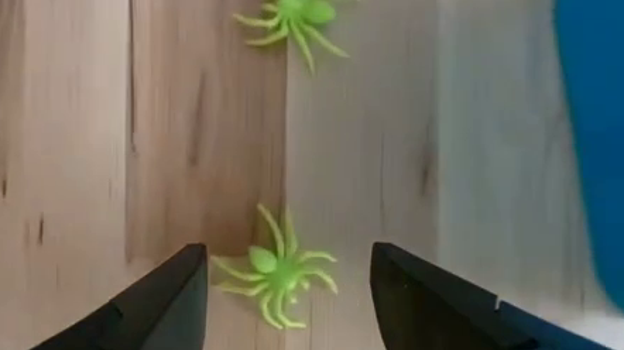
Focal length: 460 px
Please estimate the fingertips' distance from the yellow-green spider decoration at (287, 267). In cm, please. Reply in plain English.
1.5 cm in a straight line.
